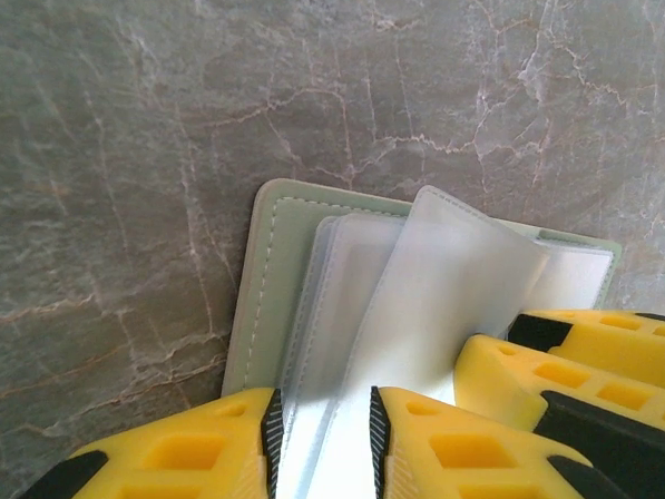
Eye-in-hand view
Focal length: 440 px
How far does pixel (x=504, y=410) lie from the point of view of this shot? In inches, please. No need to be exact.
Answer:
4 inches
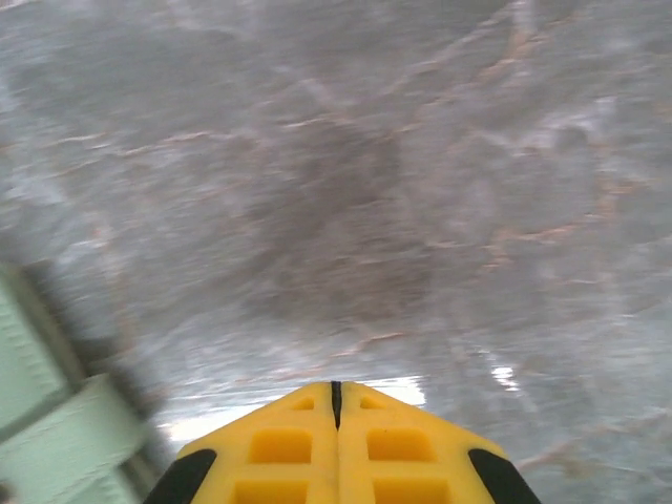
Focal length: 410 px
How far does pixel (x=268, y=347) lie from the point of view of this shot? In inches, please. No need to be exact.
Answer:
5 inches
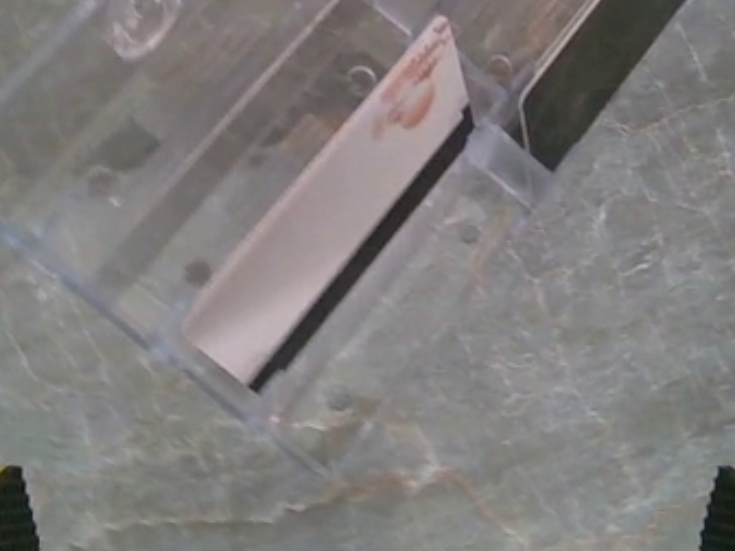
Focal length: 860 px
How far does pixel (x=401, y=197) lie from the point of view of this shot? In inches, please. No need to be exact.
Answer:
8 inches
